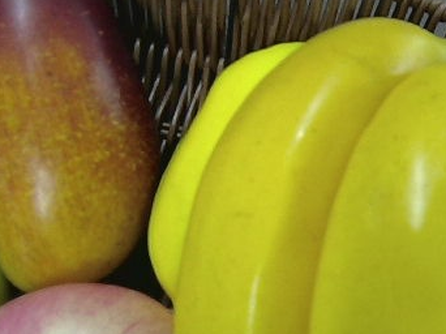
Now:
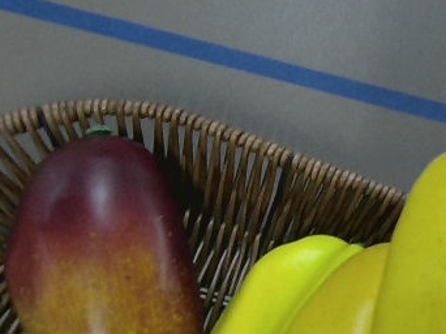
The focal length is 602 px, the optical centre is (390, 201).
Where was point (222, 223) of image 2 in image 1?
[178, 50]
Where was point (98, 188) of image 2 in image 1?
out of view
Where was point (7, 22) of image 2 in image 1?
out of view
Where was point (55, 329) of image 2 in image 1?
out of view
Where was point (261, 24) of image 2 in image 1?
out of view
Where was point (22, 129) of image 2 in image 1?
out of view
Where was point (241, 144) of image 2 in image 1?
out of view
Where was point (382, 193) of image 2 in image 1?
out of view
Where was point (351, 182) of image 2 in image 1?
out of view
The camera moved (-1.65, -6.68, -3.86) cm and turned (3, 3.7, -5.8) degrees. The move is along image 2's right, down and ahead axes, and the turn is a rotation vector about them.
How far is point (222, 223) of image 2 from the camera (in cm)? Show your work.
Same point in image 1: (178, 50)
Lens distortion: small
Corrected for the turn = (178, 50) rotated by (-3, -3.7, 5.8) degrees = (151, 57)
Parallax in y = 57 - 223 = -166 px
Pixels from centre = 57 - 201 = -144 px
Depth = (focal length * move down - pixels from centre * move ahead) / parallax = (602 * (-6.68) - (-144) * (-3.86)) / (-166) = (-4021.36 - 555.84) / (-166) = -4577.2 / (-166) = 27.6 cm
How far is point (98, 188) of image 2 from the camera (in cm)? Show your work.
Same point in image 1: out of view, so can't triangulate
Estimated depth ≈ 22.3 cm
